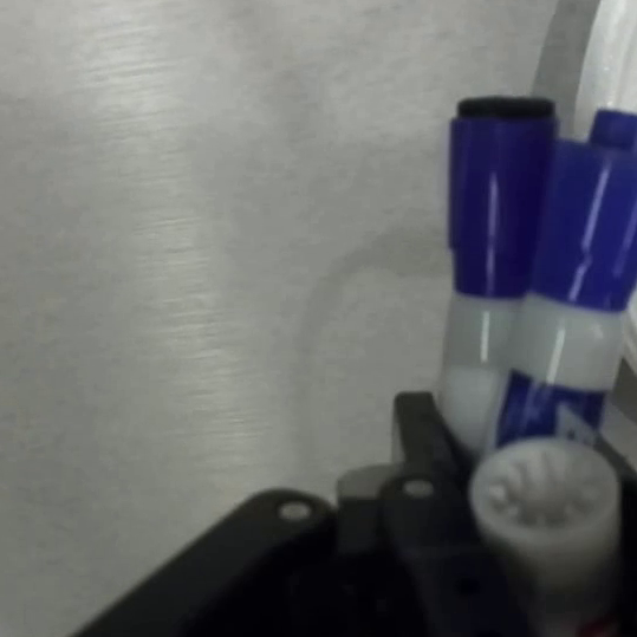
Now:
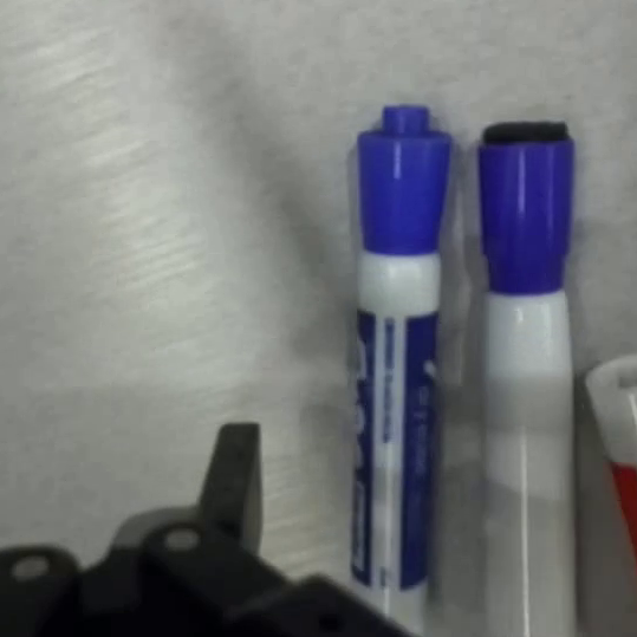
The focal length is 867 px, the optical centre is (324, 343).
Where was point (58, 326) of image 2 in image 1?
out of view
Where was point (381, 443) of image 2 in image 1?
moved
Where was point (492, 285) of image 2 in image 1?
moved
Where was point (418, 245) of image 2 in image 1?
moved
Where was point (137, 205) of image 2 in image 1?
[54, 27]
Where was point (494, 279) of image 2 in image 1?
moved
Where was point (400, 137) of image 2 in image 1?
moved
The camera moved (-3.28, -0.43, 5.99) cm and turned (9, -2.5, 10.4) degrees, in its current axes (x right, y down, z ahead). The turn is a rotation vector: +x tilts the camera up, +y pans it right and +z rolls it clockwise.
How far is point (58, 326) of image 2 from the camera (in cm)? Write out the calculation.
In image 1: out of view, so can't triangulate
Depth ≈ 19.7 cm
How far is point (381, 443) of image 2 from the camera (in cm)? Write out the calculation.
In image 1: it moved, so can't triangulate
Depth ≈ 18.0 cm
